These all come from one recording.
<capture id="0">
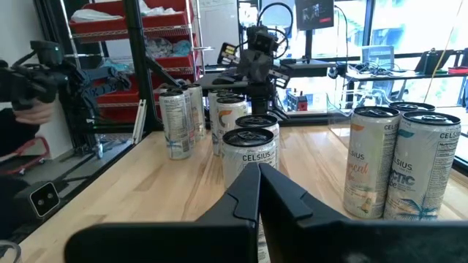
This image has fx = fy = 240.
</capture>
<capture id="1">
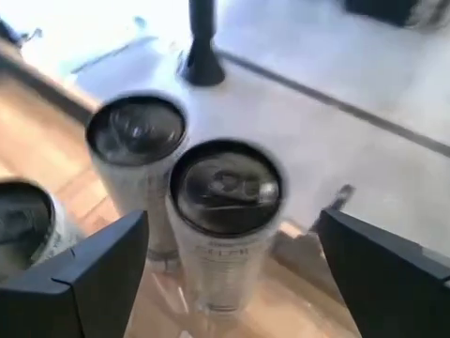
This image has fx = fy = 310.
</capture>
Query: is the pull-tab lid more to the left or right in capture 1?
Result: left
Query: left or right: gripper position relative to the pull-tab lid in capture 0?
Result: left
